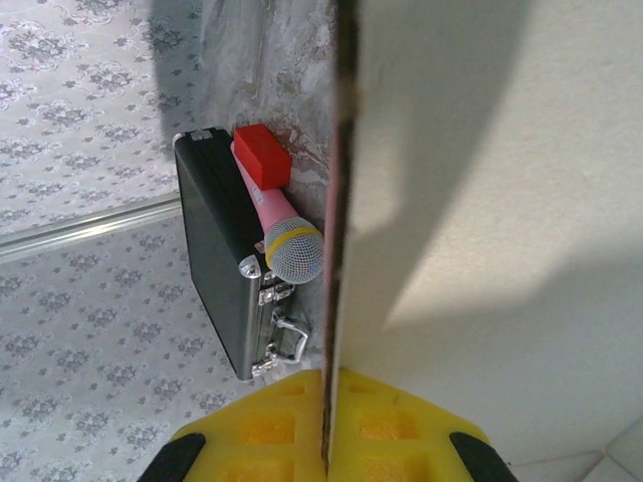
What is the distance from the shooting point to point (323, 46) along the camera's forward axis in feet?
0.84

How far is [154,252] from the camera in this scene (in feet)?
2.68

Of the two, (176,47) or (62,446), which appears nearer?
(176,47)

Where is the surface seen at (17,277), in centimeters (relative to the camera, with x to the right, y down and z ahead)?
(-56.6, 6.7, 72.0)

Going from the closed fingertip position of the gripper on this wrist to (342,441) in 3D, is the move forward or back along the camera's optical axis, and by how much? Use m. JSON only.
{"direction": "back", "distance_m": 0.031}

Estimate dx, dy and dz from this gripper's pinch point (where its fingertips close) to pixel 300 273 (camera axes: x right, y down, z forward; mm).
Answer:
(-19, -9, 227)

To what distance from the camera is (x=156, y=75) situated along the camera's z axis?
0.52 meters

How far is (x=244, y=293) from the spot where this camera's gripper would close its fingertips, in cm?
29.4

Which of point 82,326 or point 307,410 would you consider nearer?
point 307,410

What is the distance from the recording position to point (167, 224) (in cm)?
84.7

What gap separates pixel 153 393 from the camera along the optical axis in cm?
72.4

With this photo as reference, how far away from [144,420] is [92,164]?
1.503ft

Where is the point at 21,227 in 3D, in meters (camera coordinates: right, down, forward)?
(-0.550, -0.026, 0.709)

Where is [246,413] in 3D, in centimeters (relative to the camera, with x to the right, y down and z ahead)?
(-1.4, 3.1, 7.1)

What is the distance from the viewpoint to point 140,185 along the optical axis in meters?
0.76

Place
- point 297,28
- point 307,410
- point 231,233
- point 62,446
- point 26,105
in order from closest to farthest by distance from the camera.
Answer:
point 307,410 < point 297,28 < point 231,233 < point 26,105 < point 62,446

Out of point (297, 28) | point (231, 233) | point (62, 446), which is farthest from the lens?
point (62, 446)

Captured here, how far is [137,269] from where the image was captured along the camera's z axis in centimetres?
79.4

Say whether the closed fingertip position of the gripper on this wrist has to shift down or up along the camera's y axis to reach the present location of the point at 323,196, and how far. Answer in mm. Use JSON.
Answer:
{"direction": "up", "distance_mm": 72}

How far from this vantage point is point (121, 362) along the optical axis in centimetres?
72.6

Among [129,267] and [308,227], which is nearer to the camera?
[308,227]

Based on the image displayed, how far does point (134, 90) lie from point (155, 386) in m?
0.52

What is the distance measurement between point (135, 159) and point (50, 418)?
18.33 inches

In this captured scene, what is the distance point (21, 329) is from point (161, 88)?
1.665 ft

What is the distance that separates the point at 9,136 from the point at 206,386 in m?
0.52

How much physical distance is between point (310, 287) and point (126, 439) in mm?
534

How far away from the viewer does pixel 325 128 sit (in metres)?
0.28
